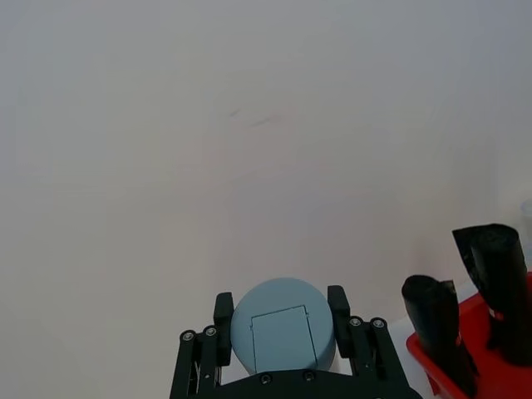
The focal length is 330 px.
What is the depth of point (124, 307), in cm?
39.4
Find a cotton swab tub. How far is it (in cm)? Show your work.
Location: (283, 337)
Endpoints: (231, 328), (332, 322)
Size in pixels = √((332 − 231)² + (328 − 322)²) = 101 px
Actual size ≈ 5.1 cm
Distance from the camera = focal length × actual size ÷ size in pixels = 330 × 5.1 ÷ 101 = 16.7 cm
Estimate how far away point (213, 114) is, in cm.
36.2
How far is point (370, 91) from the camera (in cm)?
39.5
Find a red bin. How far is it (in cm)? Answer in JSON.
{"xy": [490, 375], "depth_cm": 37.0}
